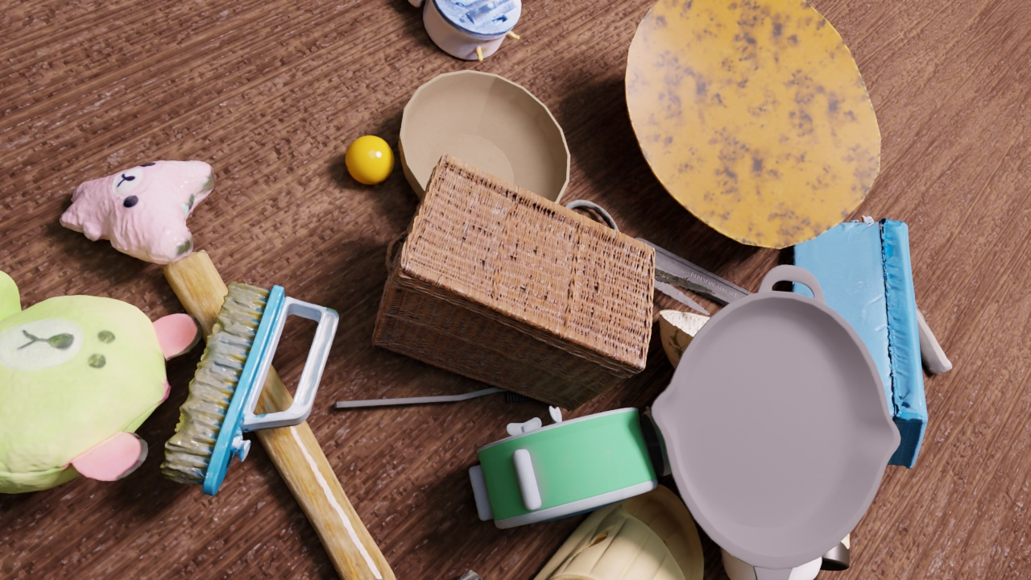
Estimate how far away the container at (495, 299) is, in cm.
56.6
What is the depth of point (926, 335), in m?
0.788
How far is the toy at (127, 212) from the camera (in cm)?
52.7
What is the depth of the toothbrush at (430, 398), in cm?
57.9
